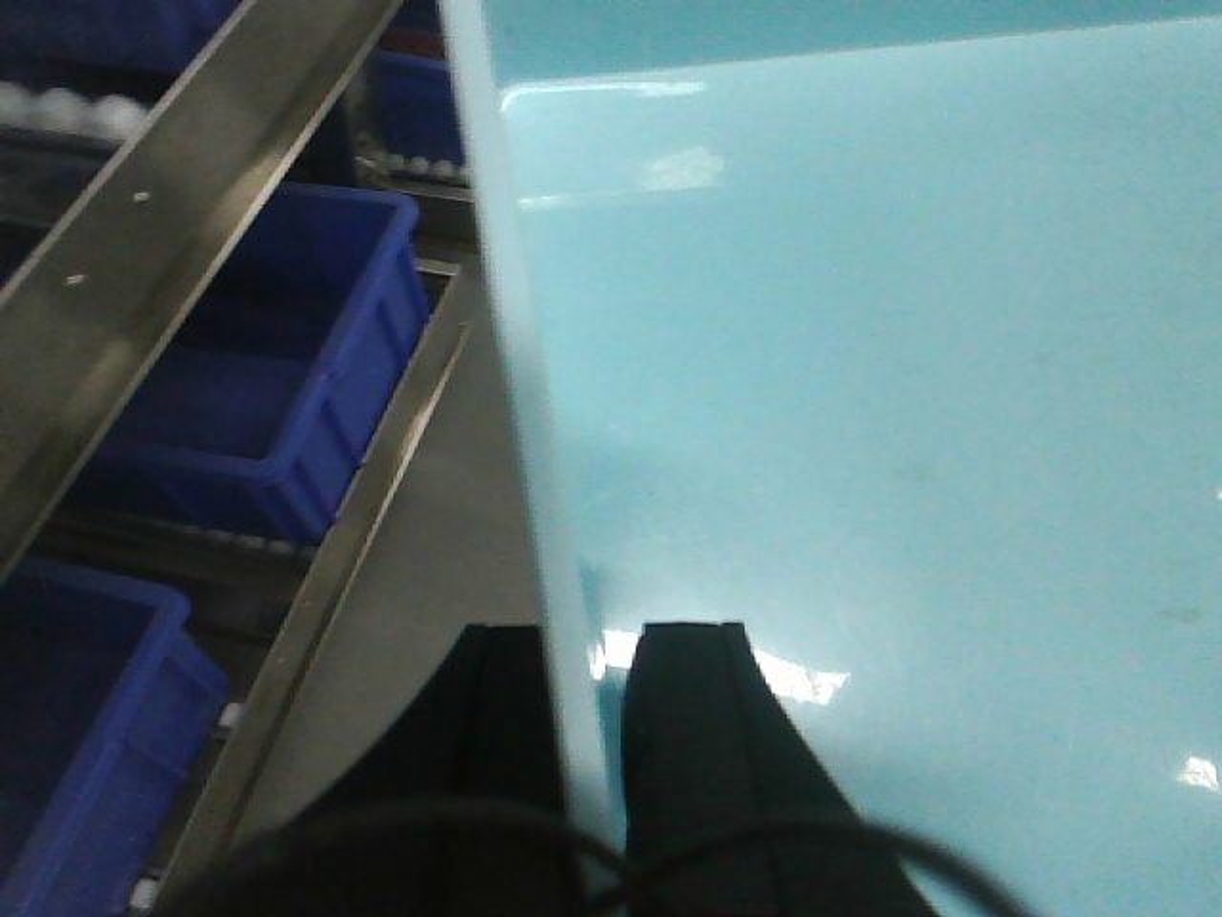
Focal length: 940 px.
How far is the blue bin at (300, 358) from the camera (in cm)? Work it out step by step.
Actual size ~ 40.6 cm
Edge pixels: (190, 522), (408, 199)
Apparent size = sqrt((408 - 190)**2 + (522 - 199)**2) = 390 px
Depth = focal length * actual size / apparent size = 940 * 40.6 / 390 = 97.9 cm
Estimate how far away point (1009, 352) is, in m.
0.200
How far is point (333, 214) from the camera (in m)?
1.029
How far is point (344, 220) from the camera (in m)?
1.031
